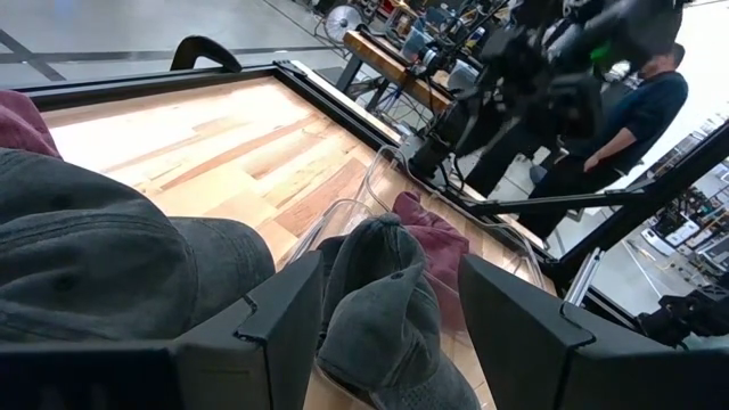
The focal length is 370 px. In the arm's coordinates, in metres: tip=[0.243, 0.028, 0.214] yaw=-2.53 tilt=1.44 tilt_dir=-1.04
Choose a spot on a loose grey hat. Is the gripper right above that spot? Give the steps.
Loose grey hat: pixel (104, 262)
Where the gripper would land: below the picture
Gap right in the picture ≈ -0.115 m
Gap up in the picture ≈ 0.106 m
Picture right, in the arm's axes = (cos(yaw), sin(yaw)) = (cos(-2.53), sin(-2.53)) = (-0.819, -0.574)
Picture up, in the arm's axes = (-sin(yaw), cos(yaw)) = (0.574, -0.819)
Move = gap right × picture right + gap up × picture up = -0.115 × (-0.819, -0.574) + 0.106 × (0.574, -0.819) = (0.155, -0.021) m
Target = tip + move = (0.243, 0.028) + (0.155, -0.021) = (0.398, 0.007) m
Length of the move = √(0.155² + (-0.021)²) = 0.156 m
Lined up (within 0.02 m)? 0.156 ≥ 0.02, so no
